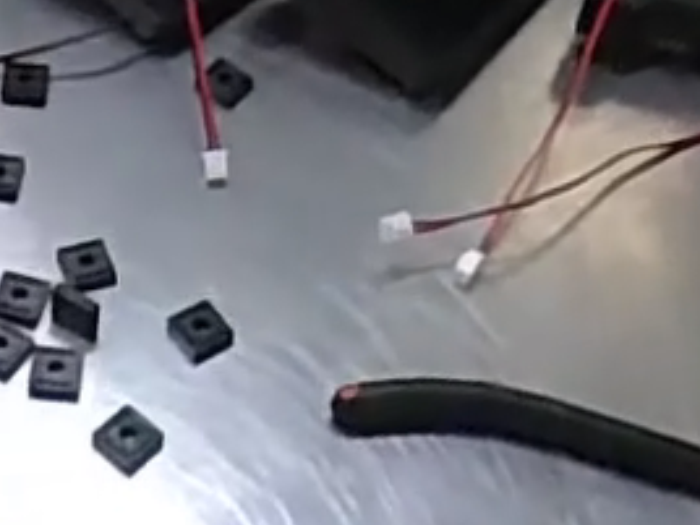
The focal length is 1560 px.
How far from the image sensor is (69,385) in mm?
387

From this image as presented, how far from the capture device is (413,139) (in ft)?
1.549

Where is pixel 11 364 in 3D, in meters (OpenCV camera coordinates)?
(-0.085, 0.026, 0.387)

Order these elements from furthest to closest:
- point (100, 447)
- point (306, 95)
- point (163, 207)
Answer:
point (306, 95)
point (163, 207)
point (100, 447)

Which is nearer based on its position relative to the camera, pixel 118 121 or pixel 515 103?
pixel 118 121

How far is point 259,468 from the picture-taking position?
0.383 meters

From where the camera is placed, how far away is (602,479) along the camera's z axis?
1.307 ft

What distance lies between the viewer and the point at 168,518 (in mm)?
373

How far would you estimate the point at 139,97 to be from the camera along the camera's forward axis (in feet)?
1.469

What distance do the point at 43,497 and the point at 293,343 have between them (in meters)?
0.079

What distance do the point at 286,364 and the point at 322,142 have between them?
8.4cm

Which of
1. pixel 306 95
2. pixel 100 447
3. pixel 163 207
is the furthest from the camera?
pixel 306 95

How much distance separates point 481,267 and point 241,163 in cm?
7.4

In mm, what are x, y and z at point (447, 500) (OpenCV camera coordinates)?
(24, 58, 386)

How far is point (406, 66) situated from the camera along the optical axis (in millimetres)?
482

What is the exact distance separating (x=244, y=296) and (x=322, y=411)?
0.129 ft

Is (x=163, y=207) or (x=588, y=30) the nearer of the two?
(x=163, y=207)

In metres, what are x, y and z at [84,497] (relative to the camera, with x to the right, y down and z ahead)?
(-0.064, 0.057, 0.373)

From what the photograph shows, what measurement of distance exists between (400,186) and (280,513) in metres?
0.117

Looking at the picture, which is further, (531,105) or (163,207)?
(531,105)

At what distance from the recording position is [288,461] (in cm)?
38.6

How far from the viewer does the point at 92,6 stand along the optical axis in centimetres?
46.7

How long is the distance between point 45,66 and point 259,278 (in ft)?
0.307
